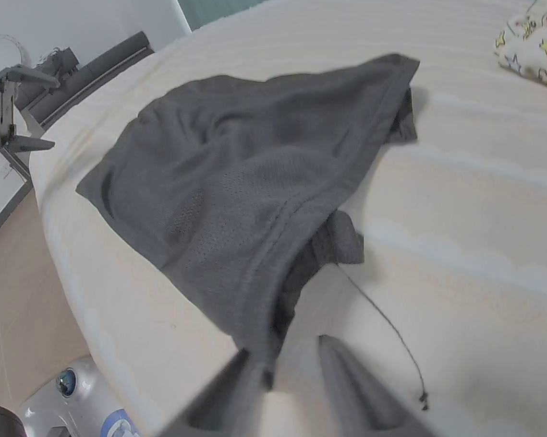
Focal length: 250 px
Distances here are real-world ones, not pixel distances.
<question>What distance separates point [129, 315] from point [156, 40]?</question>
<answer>104.3 inches.</answer>
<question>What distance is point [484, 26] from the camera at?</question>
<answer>10.9 inches.</answer>
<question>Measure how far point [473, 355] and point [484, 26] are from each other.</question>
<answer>20.8 inches.</answer>
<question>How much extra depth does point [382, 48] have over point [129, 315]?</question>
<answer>5.4 inches.</answer>
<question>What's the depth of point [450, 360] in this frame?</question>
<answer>3.1 inches.</answer>
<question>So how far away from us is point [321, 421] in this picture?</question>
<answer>3.3 inches.</answer>
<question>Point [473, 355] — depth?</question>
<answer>3.0 inches.</answer>
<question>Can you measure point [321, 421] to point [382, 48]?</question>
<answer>15.5 inches.</answer>
